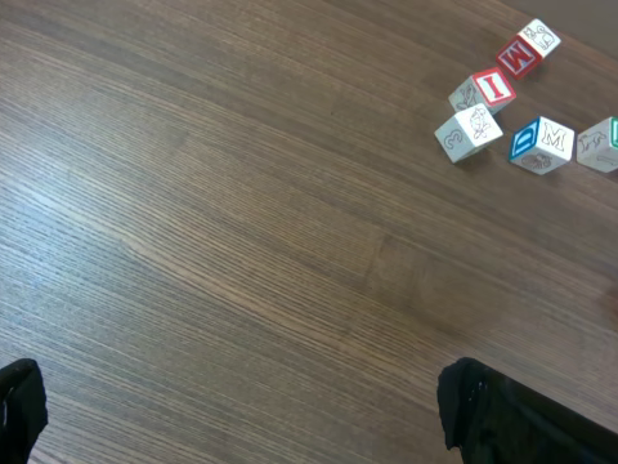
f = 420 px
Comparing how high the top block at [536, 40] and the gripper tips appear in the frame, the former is higher.
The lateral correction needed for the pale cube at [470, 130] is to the right.
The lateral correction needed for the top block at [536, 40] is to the right.
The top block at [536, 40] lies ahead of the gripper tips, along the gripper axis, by 12 in.
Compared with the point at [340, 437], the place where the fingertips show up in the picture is higher.
